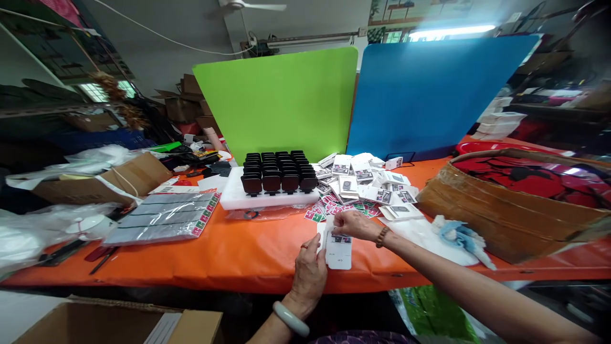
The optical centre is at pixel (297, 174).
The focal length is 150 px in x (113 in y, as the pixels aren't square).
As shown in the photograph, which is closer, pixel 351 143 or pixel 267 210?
pixel 267 210

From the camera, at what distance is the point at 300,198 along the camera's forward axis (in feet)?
1.838

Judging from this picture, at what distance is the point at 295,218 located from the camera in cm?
53.8

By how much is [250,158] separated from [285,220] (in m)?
0.349

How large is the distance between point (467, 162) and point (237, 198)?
0.709 metres

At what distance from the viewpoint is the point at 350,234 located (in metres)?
0.306

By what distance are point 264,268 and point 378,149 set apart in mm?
794

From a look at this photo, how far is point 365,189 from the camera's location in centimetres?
54.6

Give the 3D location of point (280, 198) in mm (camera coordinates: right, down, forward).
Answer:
(-60, 115, 547)

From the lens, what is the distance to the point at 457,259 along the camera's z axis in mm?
368

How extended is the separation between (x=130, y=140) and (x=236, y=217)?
217.0 centimetres

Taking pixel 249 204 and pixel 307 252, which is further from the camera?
pixel 249 204

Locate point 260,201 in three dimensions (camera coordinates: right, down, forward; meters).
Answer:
(-0.128, 0.128, 0.533)

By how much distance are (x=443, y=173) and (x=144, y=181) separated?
1.167 m

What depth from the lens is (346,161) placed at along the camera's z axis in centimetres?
60.1

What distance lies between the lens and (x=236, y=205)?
1.707 feet

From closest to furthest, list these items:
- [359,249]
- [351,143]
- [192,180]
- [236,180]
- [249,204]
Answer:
[359,249]
[249,204]
[236,180]
[351,143]
[192,180]

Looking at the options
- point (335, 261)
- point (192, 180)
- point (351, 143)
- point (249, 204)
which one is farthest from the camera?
point (192, 180)

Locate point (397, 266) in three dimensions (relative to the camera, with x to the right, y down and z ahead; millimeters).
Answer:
(253, 308, 380)

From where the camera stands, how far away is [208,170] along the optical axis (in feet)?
2.963

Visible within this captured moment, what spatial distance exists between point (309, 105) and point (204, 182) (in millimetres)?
717

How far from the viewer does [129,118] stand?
975 mm

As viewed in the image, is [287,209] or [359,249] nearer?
[359,249]
